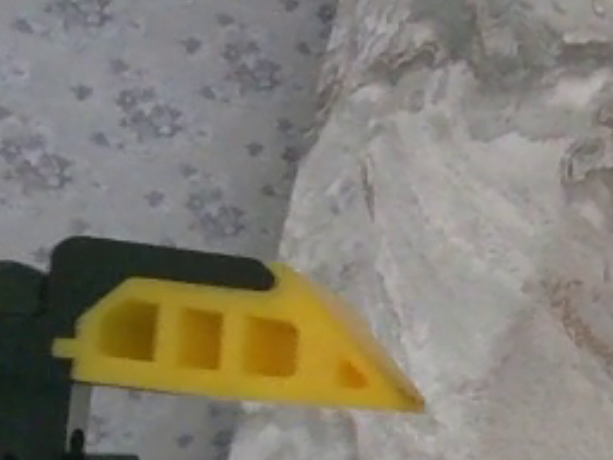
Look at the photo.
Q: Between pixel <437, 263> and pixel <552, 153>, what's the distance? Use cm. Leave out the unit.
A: 9.7
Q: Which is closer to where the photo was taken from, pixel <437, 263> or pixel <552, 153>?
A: pixel <552, 153>
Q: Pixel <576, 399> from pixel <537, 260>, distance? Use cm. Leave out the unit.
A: 7.4
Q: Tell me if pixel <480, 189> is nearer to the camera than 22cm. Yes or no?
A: No
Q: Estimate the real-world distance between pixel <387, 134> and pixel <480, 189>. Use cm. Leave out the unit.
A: 12.0
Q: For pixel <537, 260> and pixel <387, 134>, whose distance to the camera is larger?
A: pixel <387, 134>
